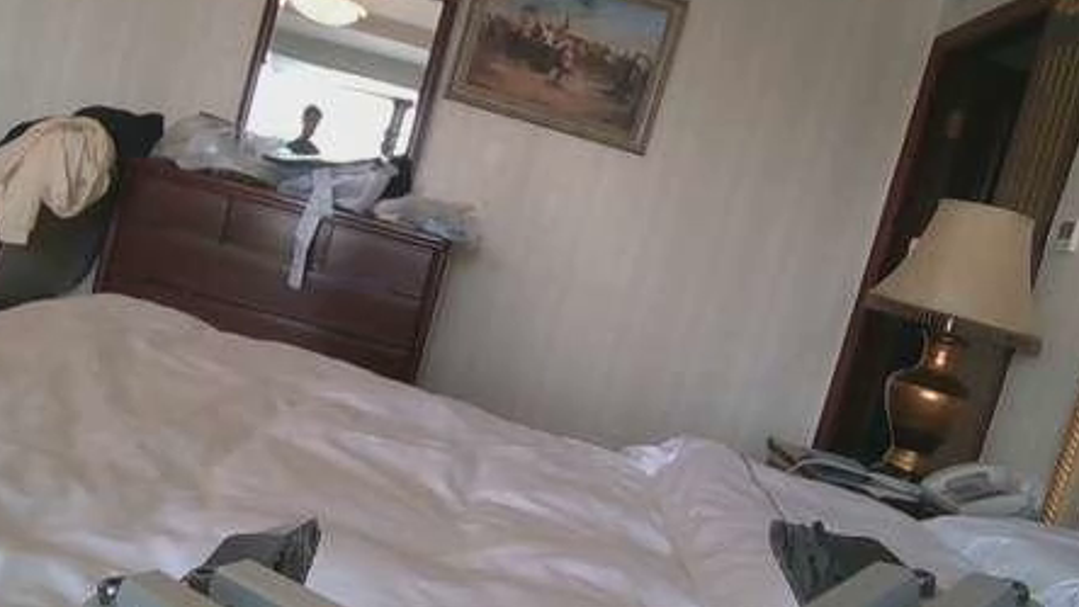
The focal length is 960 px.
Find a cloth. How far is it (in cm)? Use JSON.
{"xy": [54, 168], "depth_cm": 298.1}
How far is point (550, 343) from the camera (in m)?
3.810
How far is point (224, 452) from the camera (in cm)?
109.1
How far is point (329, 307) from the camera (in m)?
3.301
